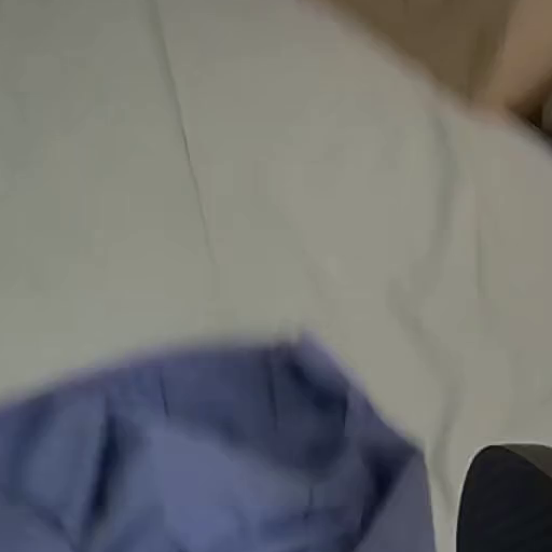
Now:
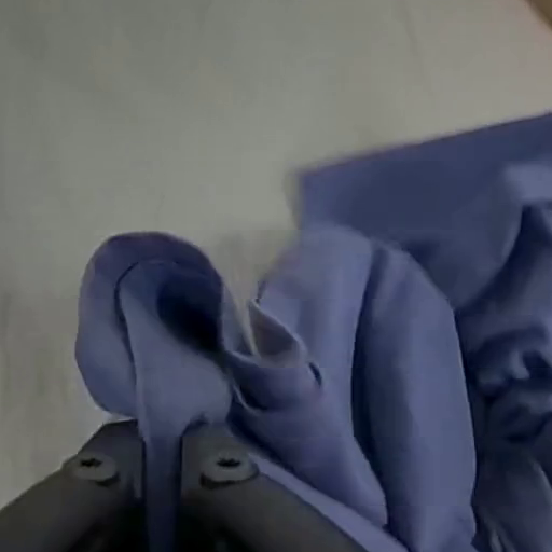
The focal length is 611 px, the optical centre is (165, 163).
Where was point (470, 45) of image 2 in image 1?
[256, 83]
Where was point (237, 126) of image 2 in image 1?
out of view
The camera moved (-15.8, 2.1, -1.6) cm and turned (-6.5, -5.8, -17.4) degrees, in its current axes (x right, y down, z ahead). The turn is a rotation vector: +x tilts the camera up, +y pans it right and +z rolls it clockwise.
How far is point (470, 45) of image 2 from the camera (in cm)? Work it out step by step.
Match in image 1: (256, 83)
Lens distortion: too large to triangulate
Depth by eye ≈ 64.8 cm
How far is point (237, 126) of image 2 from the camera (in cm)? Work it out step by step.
Match in image 1: out of view, so can't triangulate
Depth by eye ≈ 42.3 cm
